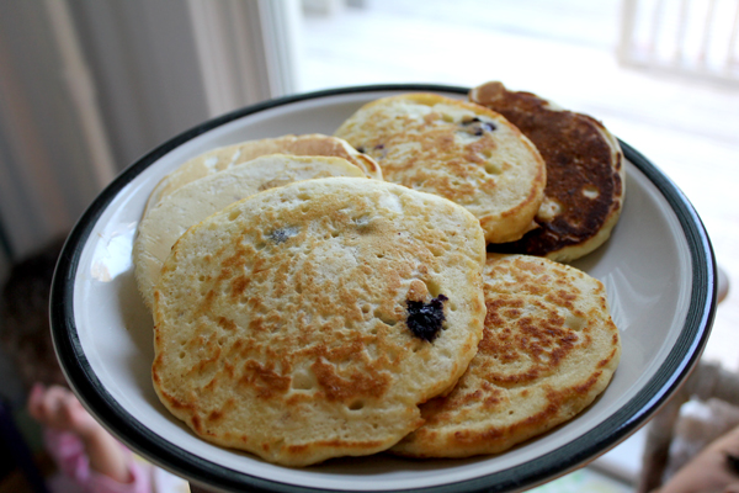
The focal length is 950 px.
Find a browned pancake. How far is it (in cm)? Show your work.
Pixel: (522, 360)
Edges: (444, 456), (591, 279)
Span in the image = √((591 - 444)² + (456 - 279)²) = 230 px
Real span ≈ 8.3 cm
Depth = focal length · real span / span in the image = 950 · 8.3 / 230 = 34.3 cm
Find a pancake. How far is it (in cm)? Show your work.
Pixel: (318, 318)
Edges: (153, 380), (483, 254)
Span in the image = √((483 - 153)² + (380 - 254)²) = 353 px
Real span ≈ 12.5 cm
Depth = focal length · real span / span in the image = 950 · 12.5 / 353 = 33.6 cm
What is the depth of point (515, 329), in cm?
35.2
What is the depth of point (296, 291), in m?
0.34
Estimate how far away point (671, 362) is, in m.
0.33
